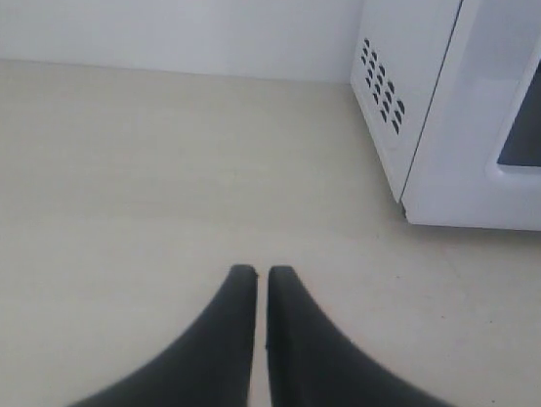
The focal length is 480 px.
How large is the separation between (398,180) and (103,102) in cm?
35.6

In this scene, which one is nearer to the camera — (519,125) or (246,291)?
(246,291)

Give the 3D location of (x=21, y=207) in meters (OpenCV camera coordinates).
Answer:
(-0.209, 0.004, 0.407)

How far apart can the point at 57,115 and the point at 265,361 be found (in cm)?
50.1

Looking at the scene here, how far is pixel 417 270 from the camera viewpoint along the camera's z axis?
0.380m

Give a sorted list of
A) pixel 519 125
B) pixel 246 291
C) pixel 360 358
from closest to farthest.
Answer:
1. pixel 360 358
2. pixel 246 291
3. pixel 519 125

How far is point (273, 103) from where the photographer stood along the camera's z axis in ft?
1.948

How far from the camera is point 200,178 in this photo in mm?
459

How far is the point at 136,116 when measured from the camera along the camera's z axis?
543 millimetres

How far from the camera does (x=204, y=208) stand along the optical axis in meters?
0.423

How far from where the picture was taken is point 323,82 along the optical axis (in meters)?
0.649

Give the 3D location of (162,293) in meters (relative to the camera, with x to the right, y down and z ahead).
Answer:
(-0.077, 0.064, 0.346)

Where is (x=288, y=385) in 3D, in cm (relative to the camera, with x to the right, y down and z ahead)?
(0.3, 2.5, 6.8)

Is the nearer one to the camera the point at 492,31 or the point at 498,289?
the point at 492,31

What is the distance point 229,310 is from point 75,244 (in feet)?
1.054

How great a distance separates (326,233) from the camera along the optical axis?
0.408 meters

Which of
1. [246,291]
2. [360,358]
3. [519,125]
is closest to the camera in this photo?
[360,358]

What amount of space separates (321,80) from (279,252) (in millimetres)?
336

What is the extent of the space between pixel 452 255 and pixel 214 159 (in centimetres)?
24.0

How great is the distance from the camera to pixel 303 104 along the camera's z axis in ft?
1.959

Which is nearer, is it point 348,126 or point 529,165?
point 529,165

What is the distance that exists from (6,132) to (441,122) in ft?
1.396

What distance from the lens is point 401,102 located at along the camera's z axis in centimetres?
42.0
